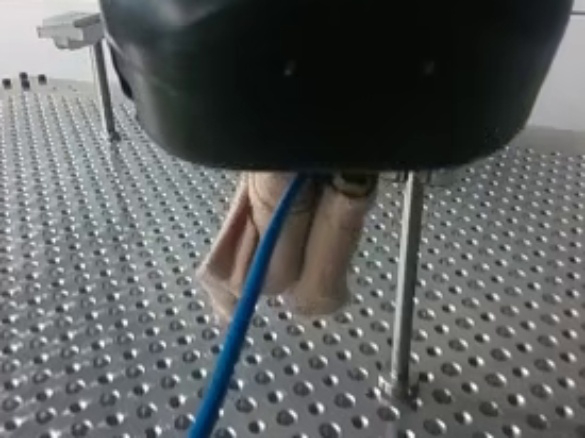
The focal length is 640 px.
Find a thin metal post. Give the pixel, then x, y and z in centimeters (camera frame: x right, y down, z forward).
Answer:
(407, 277), at (4.8, 2.5, 27.2)

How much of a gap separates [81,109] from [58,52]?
0.697 meters

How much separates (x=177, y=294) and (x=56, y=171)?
0.237 meters

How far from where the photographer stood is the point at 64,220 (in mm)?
463

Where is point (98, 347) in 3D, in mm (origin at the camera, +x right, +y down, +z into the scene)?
(-101, 67, 333)

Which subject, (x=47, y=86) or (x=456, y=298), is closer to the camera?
(x=456, y=298)

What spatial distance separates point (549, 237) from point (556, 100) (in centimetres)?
66.1

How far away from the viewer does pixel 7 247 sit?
424mm

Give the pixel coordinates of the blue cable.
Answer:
(241, 328)

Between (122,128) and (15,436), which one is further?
(122,128)

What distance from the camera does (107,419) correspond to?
283 mm

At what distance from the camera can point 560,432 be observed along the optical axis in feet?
0.899

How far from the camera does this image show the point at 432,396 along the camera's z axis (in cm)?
29.7

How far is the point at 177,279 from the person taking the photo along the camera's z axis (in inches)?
15.22

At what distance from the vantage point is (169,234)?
43.8 cm

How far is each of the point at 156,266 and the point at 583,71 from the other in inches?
32.11

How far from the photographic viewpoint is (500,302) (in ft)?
1.180

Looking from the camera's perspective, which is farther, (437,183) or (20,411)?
(437,183)

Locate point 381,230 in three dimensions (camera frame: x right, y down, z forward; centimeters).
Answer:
(6.0, 0.8, 44.0)
